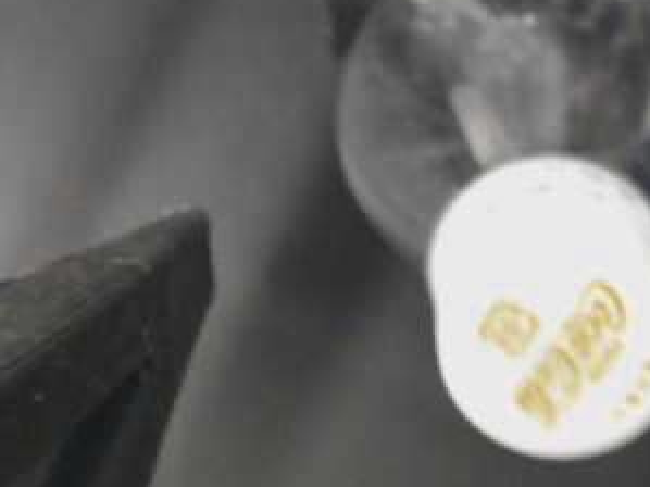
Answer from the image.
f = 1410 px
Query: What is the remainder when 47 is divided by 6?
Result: The remainder is 5.
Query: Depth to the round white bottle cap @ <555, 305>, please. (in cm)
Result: Roughly 17.1 centimeters.
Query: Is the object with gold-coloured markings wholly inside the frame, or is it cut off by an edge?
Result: It is cut off by the right edge of the frame.
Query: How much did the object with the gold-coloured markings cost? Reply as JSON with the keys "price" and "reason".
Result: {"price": null, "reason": "The photo can't show what the object cost."}
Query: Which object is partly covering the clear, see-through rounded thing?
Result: A white rounded object
